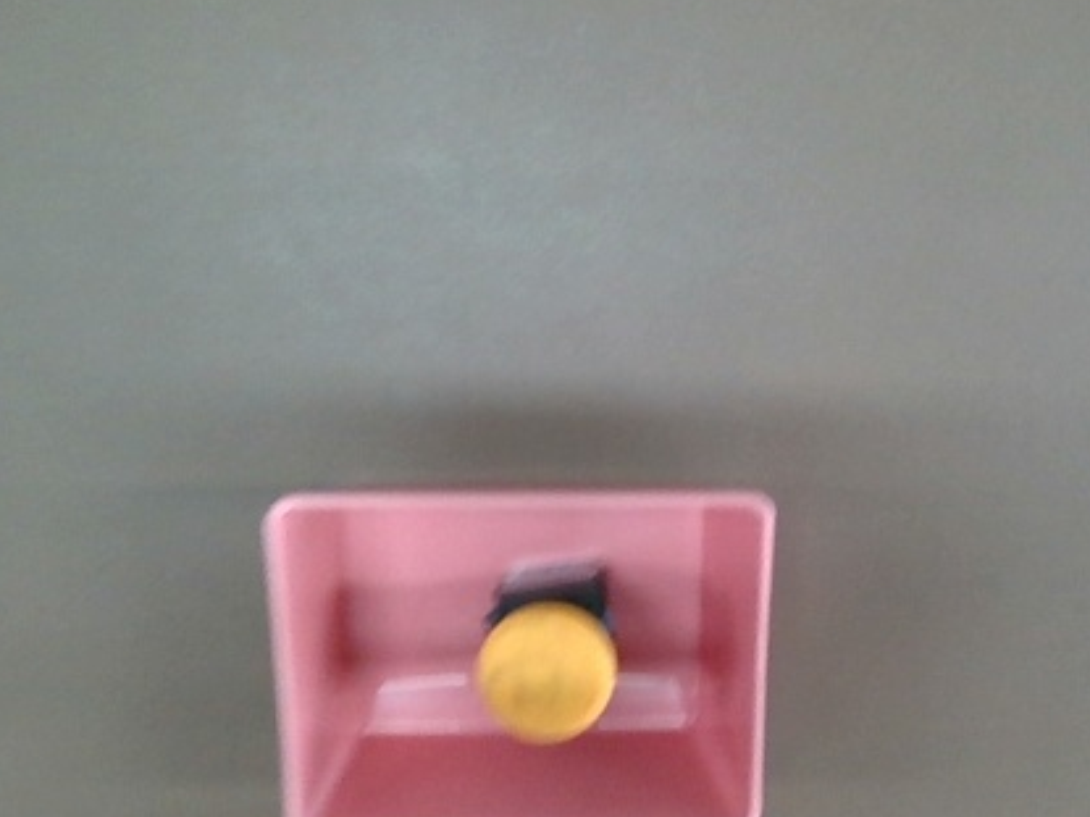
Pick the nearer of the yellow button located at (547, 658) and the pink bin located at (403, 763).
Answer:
The yellow button is in front.
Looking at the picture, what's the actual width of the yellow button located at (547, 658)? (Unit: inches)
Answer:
My estimate is 1.6 inches.
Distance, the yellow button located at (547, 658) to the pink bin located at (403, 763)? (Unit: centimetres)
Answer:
Straight line: 9.8 centimetres.
